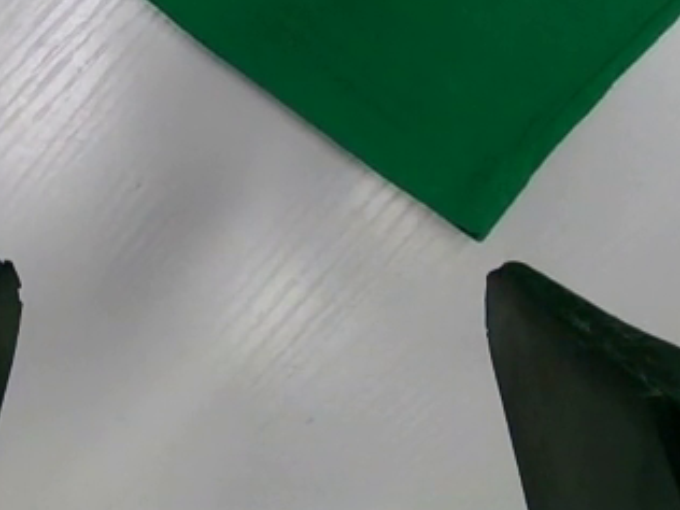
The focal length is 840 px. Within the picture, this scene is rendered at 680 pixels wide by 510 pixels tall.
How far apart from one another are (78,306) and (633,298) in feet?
0.558

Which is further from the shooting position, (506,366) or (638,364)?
(506,366)

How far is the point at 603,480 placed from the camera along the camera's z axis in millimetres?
100

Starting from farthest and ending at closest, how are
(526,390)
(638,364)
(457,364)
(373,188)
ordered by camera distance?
1. (457,364)
2. (373,188)
3. (526,390)
4. (638,364)

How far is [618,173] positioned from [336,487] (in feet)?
0.434

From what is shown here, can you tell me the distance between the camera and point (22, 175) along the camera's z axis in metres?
0.235

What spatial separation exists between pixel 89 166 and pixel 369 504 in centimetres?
14.1

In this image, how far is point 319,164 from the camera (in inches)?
9.60

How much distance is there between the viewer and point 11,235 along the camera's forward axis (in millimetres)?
240

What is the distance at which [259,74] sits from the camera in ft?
0.759

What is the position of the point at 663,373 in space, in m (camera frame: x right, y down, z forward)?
(0.035, 0.012, 0.094)

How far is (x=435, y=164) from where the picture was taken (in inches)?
9.66

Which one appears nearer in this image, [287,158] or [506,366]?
[506,366]

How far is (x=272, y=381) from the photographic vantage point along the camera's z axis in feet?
0.868

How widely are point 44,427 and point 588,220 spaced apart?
0.179 meters

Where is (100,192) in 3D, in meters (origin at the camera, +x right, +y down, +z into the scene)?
(-0.069, -0.018, 0.239)

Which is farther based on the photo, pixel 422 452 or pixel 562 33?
pixel 422 452

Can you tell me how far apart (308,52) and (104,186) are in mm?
70

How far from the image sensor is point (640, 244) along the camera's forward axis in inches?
10.35

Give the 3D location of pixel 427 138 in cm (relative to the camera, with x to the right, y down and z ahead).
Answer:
(2.5, -3.4, 24.3)

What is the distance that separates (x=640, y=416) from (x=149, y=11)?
0.587 feet

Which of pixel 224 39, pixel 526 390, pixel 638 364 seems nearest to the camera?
pixel 638 364

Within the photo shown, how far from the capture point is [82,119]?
9.12 inches
